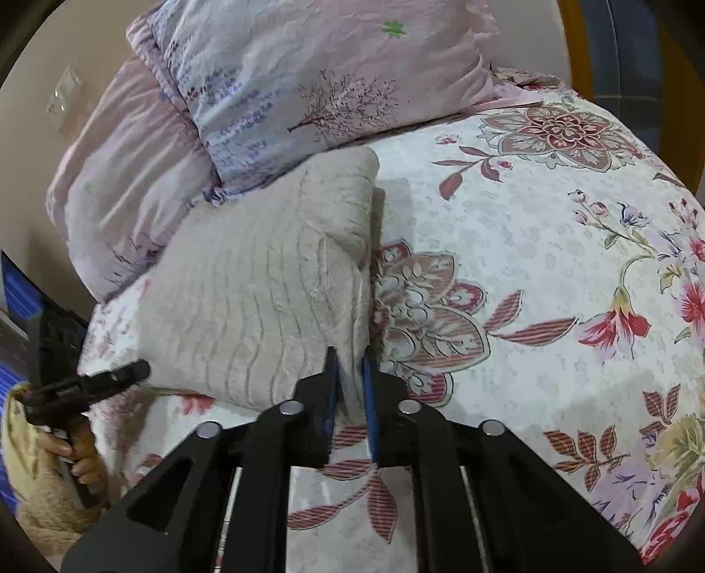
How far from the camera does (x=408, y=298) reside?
16.5 centimetres

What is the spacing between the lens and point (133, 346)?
288mm

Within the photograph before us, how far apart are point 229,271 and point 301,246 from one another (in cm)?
6.3

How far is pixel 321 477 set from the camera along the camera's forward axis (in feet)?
0.38

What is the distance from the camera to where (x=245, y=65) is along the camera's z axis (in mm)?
224

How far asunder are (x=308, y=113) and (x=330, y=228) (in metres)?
0.21

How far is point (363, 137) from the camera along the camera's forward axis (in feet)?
1.06

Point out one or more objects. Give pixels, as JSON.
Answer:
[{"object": "fuzzy cream sleeve", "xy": [31, 498]}]

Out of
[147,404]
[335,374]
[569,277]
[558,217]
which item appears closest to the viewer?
[335,374]

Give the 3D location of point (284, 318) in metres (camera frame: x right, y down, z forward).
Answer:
(-0.036, 0.017, 0.144)

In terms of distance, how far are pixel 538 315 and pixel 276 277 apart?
15.1cm

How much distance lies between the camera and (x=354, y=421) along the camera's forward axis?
0.13 meters

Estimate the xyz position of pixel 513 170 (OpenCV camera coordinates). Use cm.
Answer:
(14.1, -10.1, 19.0)

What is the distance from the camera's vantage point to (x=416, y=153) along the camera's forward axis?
254 millimetres

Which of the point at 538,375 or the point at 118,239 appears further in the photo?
the point at 118,239

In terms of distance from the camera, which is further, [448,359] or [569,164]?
[569,164]

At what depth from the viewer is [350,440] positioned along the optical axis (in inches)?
5.09

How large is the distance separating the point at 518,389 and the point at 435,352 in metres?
0.05
